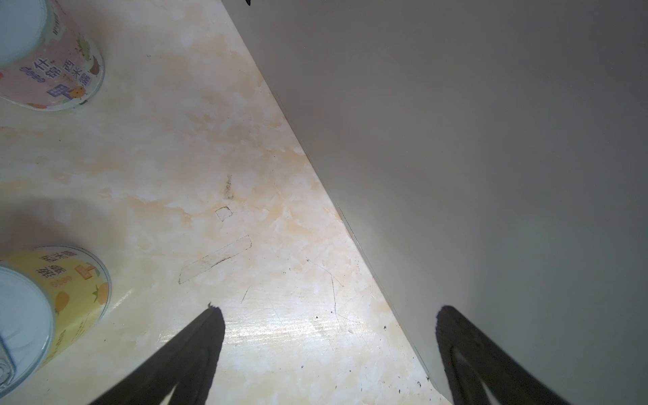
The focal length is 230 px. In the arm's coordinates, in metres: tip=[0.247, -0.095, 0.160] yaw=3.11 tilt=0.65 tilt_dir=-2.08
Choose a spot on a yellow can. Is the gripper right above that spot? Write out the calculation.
Yellow can: pixel (70, 291)
Going straight down, the gripper lands at: (276, 259)
Error right in the image: about -0.139 m
Error up in the image: about -0.004 m
Image right, in the arm's axes = (cos(yaw), sin(yaw)) = (cos(3.11), sin(3.11)) = (-1.000, 0.032)
Image up, in the arm's axes = (-sin(yaw), cos(yaw)) = (-0.032, -1.000)
Move = error right * image right + error up * image up = -0.139 * (-1.000, 0.032) + (-0.004) * (-0.032, -1.000) = (0.139, 0.000) m
Goal = tip + move = (0.247, -0.095) + (0.139, 0.000) = (0.386, -0.095) m
Distance to move = sqrt(0.139^2 + 0.000^2) = 0.139 m
Lined up (within 0.02 m)? 0.139 >= 0.02, so no
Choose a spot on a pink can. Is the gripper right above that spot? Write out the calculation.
Pink can: pixel (59, 70)
Going straight down, the gripper lands at: (276, 259)
Error right in the image: about -0.157 m
Error up in the image: about 0.136 m
Image right, in the arm's axes = (cos(yaw), sin(yaw)) = (cos(3.11), sin(3.11)) = (-1.000, 0.032)
Image up, in the arm's axes = (-sin(yaw), cos(yaw)) = (-0.032, -1.000)
Move = error right * image right + error up * image up = -0.157 * (-1.000, 0.032) + 0.136 * (-0.032, -1.000) = (0.153, -0.141) m
Goal = tip + move = (0.247, -0.095) + (0.153, -0.141) = (0.400, -0.236) m
Distance to move = sqrt(0.153^2 + (-0.141)^2) = 0.208 m
Lined up (within 0.02 m)? 0.208 >= 0.02, so no
